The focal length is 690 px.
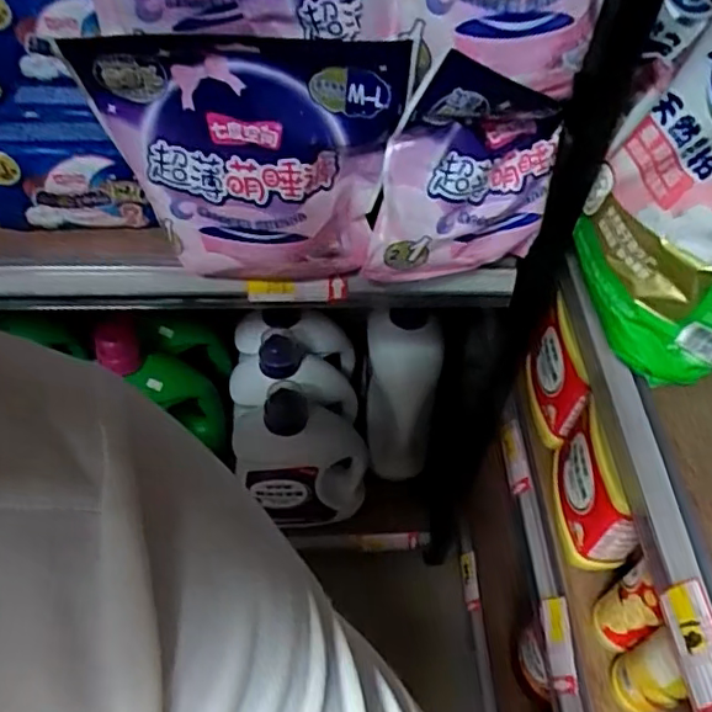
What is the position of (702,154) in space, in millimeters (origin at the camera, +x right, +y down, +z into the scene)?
(251, -146, 496)

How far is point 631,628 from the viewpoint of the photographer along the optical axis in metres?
0.65

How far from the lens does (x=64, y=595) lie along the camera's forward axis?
15.7 cm

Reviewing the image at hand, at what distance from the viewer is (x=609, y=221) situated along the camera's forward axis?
56.7cm

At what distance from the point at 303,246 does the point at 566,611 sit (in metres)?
0.48

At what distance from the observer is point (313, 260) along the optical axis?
0.61 m

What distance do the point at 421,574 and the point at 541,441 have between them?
1.594 ft

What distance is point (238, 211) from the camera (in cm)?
55.6

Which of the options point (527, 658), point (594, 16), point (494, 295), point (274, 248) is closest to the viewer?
point (594, 16)

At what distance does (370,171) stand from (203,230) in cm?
14.8

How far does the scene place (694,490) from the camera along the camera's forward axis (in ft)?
1.74

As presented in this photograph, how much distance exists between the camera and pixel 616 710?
674mm

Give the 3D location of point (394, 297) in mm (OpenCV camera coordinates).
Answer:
(39, -59, 690)

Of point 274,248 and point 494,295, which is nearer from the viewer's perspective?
point 274,248

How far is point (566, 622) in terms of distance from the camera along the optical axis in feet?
2.40

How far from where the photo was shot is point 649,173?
0.55 m

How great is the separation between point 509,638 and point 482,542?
14.6 cm

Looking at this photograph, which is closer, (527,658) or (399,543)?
(527,658)

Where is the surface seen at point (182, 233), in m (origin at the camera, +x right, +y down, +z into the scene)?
(-0.148, -0.105, 0.585)

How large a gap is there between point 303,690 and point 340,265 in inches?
17.67

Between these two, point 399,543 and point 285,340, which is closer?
point 285,340

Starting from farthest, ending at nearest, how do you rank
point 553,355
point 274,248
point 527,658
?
point 527,658 > point 553,355 > point 274,248

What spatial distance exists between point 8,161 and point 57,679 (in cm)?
54.4
